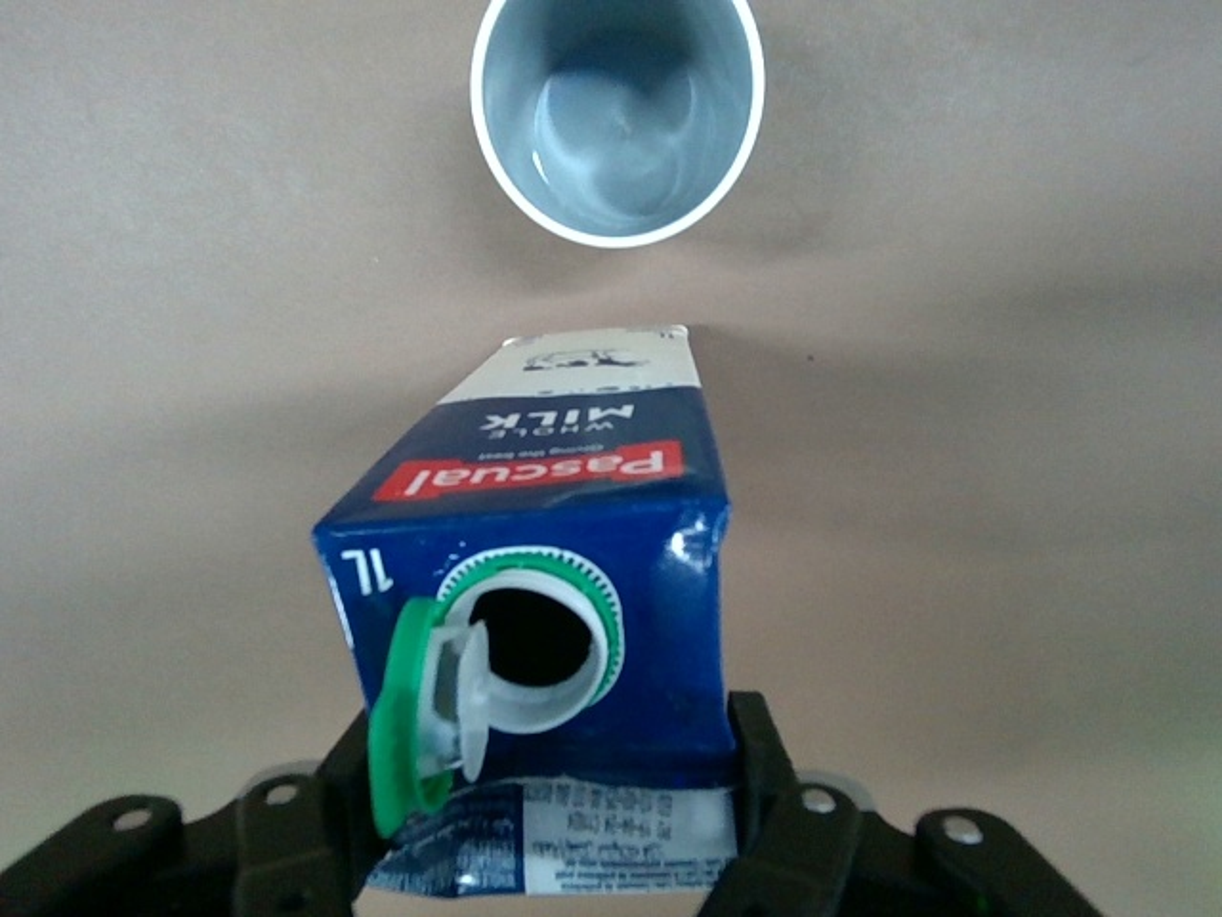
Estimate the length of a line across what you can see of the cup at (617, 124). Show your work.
Real size ≈ 7.9 cm
Endpoints: (474, 124), (758, 124)
Size in pixels = 758 − 474 = 284 px
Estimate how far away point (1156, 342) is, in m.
0.308
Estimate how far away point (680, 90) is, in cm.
27.9
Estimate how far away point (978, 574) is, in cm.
34.4
